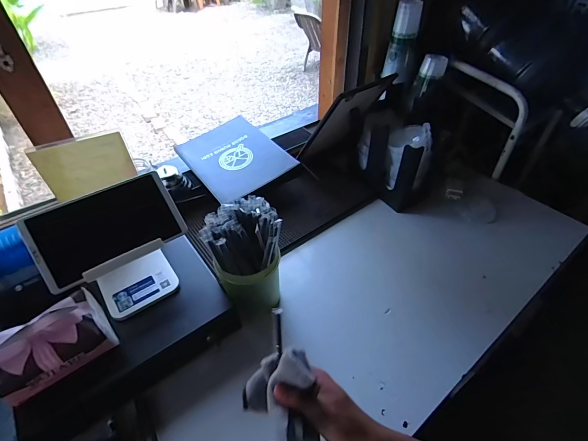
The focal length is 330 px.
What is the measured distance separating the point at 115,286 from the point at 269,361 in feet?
1.11

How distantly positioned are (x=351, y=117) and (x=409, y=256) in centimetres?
40.0

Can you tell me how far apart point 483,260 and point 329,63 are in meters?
0.68

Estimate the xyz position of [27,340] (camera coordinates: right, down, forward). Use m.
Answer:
(-0.363, 0.163, 0.447)

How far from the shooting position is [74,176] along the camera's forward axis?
60.4 centimetres

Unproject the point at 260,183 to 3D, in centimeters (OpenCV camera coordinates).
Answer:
(-8.6, -9.4, 83.7)

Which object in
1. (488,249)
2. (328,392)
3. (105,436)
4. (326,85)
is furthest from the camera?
(326,85)

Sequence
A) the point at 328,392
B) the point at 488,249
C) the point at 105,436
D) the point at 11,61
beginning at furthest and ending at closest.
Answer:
the point at 488,249 → the point at 11,61 → the point at 105,436 → the point at 328,392

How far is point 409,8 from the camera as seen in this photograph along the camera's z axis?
788 millimetres

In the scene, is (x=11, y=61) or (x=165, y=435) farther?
(x=11, y=61)

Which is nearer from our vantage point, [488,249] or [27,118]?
[27,118]

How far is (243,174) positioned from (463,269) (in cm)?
58.1

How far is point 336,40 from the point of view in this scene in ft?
2.98

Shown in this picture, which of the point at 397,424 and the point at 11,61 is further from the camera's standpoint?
the point at 11,61

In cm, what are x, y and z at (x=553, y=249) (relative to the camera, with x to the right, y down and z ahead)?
(60.2, 6.7, 76.2)

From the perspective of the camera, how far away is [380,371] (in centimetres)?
57.9

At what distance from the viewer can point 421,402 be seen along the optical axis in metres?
0.54

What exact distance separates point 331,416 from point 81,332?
0.37 metres

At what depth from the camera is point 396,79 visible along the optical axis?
86.4cm

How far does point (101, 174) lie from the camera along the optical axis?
2.047 feet

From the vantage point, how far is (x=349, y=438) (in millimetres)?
385

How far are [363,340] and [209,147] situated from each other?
65.8 cm

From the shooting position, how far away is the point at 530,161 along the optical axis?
1140mm
